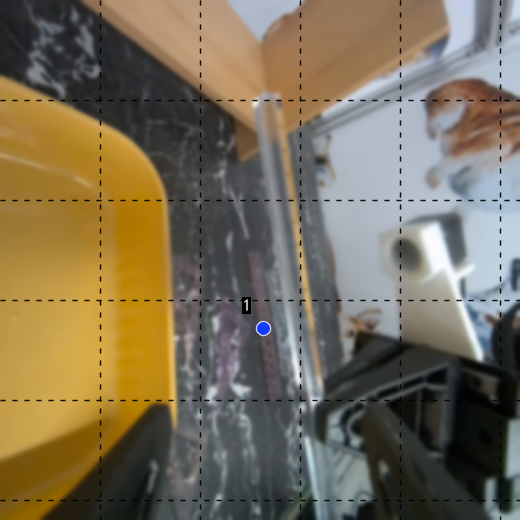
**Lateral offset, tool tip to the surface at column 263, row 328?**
left 0.8 centimeters

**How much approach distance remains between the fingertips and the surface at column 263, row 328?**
approximately 28.2 centimeters

